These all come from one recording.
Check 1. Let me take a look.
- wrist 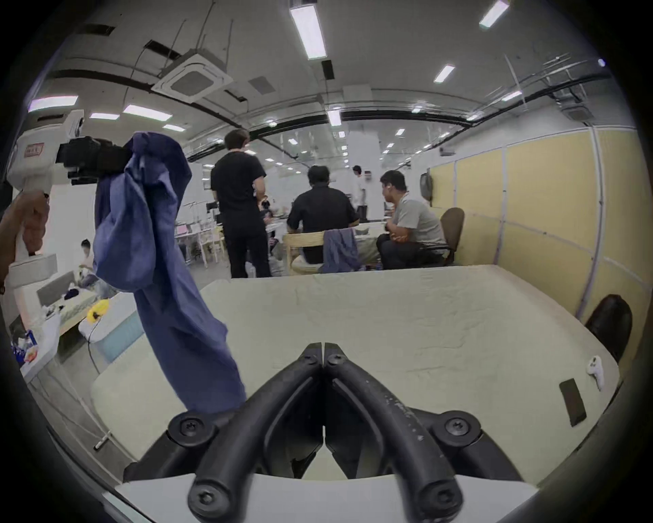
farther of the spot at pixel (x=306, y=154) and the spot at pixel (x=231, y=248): The spot at pixel (x=306, y=154).
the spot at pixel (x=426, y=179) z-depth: 2.7 meters.
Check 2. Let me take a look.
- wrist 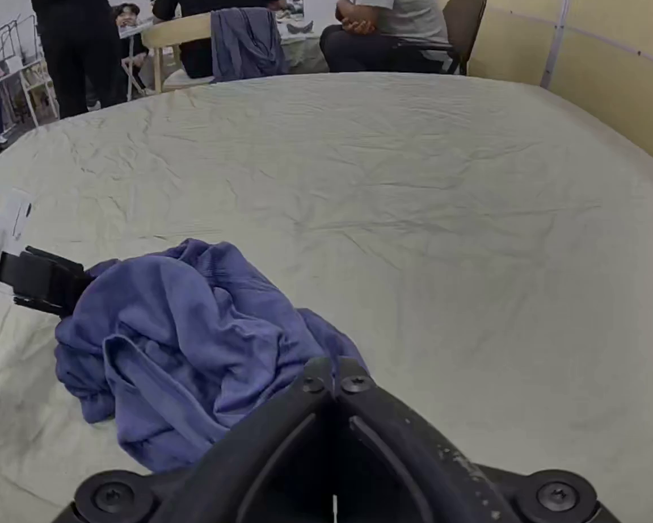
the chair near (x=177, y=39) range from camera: 0.9 meters.
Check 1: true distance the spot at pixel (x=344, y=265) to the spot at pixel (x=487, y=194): 1.6 meters.
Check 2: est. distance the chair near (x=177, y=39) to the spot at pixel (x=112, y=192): 0.8 meters.
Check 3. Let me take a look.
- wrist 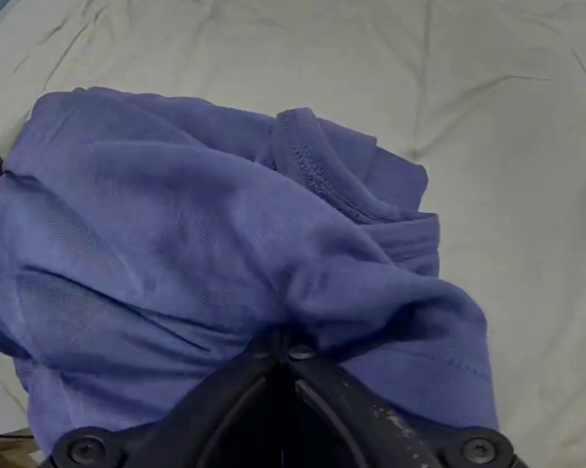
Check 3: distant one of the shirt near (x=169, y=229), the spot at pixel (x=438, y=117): The spot at pixel (x=438, y=117).
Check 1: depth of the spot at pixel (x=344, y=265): 1.4 meters.
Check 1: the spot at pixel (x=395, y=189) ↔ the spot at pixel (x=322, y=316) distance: 1.1 meters.
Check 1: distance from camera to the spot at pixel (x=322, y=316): 0.7 meters.
